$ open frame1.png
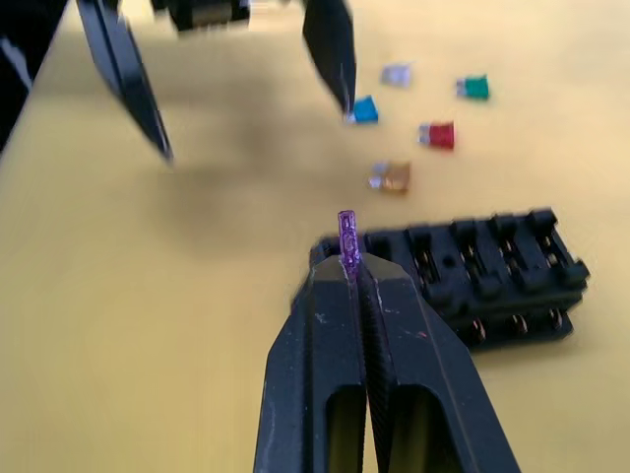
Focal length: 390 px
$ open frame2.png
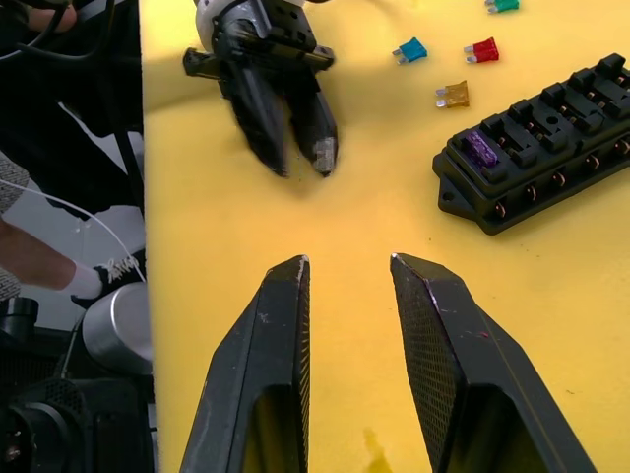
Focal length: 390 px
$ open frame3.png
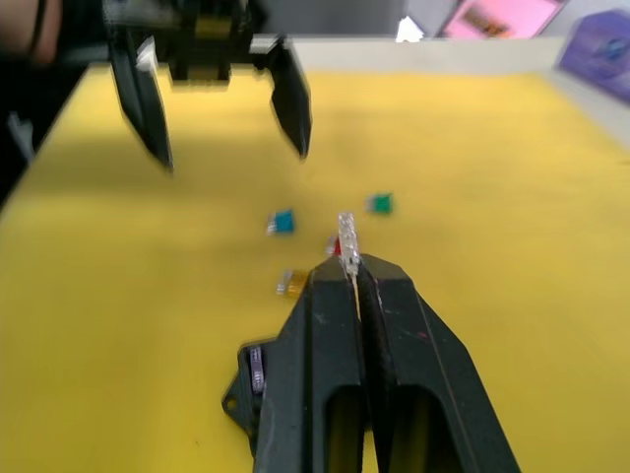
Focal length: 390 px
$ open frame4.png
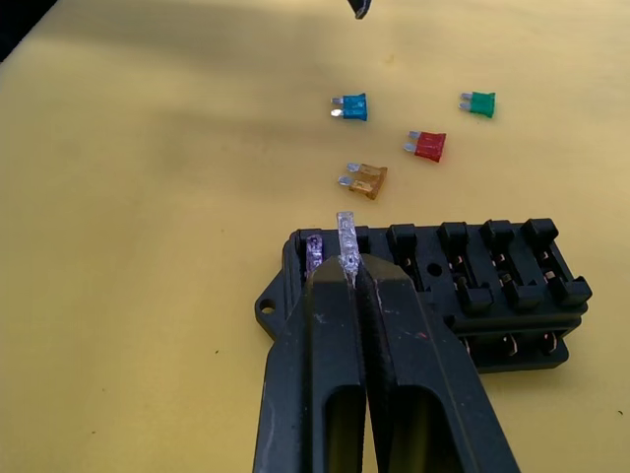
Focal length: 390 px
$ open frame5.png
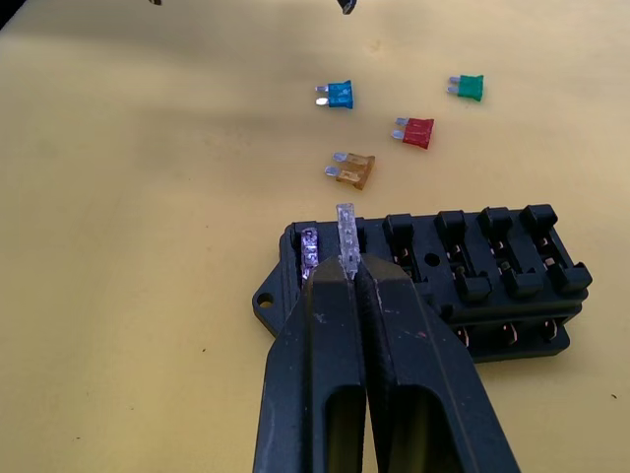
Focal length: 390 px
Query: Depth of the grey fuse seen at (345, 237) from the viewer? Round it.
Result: Roughly 0.11 m.
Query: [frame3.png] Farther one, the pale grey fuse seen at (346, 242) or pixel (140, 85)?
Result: Pixel (140, 85).
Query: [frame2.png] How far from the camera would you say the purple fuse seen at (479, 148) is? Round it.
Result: Roughly 0.16 m.
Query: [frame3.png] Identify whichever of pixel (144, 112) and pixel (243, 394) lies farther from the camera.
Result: Pixel (144, 112).
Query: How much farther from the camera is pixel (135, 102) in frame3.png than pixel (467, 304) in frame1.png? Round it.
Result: 0.07 m.
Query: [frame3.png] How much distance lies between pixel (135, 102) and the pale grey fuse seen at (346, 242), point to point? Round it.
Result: Roughly 0.16 m.
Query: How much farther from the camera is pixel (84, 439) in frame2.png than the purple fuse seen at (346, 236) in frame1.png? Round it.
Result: 0.16 m.
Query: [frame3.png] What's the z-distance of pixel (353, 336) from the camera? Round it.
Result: Roughly 0.06 m.
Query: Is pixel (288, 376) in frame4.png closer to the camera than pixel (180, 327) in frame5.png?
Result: Yep.
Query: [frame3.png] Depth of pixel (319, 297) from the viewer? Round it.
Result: Roughly 0.07 m.
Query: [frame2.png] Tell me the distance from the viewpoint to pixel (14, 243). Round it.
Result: Roughly 0.84 m.
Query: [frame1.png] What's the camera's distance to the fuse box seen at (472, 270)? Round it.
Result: Roughly 0.14 m.
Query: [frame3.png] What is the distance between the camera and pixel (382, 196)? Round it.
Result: Roughly 0.29 m.
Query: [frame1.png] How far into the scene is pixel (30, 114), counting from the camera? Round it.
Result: Roughly 0.21 m.
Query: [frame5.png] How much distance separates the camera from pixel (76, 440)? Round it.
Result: Roughly 0.11 m.
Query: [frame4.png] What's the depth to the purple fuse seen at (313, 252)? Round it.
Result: Roughly 0.12 m.
